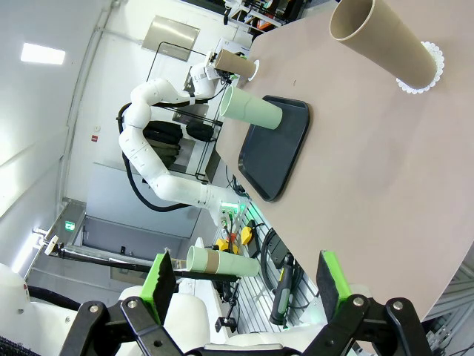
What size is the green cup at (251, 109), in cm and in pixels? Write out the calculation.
Physical size ≈ 17.5 cm
Edge pixels: (222, 99), (281, 119)
Size in the image = √((281 - 222)² + (119 - 99)²) = 62 px
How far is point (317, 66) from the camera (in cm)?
60.6
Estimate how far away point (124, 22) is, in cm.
354.3
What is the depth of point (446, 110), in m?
0.274
